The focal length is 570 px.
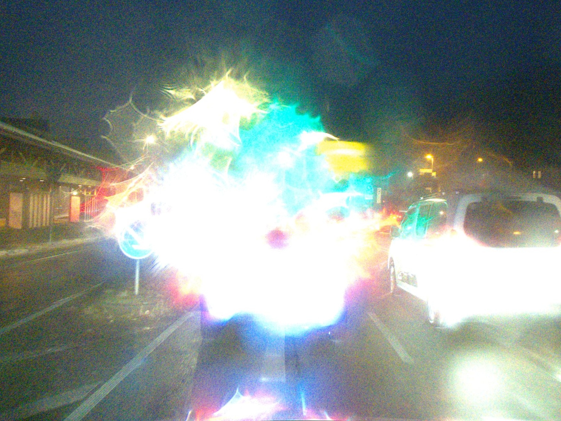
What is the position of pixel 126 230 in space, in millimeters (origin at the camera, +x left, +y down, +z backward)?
(2400, 292, -8924)

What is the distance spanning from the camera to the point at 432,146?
135 ft

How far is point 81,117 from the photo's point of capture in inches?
339

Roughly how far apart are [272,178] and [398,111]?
125 ft

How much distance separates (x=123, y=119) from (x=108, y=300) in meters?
2.70

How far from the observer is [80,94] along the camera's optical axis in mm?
8505

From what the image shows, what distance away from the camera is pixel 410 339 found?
7.20m

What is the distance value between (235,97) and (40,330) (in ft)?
36.1

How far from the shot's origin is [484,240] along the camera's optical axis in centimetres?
682

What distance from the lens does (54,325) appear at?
777 cm

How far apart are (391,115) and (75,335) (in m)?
38.4

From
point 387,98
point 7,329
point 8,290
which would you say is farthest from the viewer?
point 387,98

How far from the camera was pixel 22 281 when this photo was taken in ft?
40.2

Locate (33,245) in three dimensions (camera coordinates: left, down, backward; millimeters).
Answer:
(9547, 1282, -22239)

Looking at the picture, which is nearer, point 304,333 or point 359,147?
point 304,333

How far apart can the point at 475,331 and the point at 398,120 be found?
37.0 m

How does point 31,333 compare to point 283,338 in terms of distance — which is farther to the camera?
point 31,333

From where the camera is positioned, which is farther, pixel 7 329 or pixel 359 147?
pixel 359 147

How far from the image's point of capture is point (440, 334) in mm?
6941

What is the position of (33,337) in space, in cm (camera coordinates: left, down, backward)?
(295, 144, -689)

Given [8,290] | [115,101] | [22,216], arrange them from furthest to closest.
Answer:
[22,216]
[8,290]
[115,101]

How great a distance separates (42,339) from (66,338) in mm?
269

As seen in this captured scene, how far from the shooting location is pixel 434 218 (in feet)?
27.7
